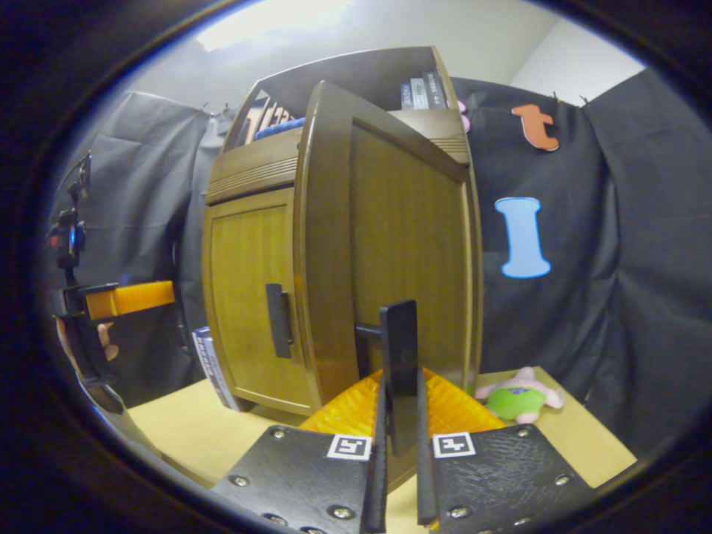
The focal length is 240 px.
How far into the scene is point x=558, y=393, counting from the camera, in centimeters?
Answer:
31.1 cm.
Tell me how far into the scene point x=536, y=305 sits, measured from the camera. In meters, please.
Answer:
About 0.599 m.
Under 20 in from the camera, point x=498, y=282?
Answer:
No
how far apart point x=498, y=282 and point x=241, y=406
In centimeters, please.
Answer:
About 86.2 cm.
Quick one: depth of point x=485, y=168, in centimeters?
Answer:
Around 65.0 cm.
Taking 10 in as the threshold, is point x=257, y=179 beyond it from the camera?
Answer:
Yes
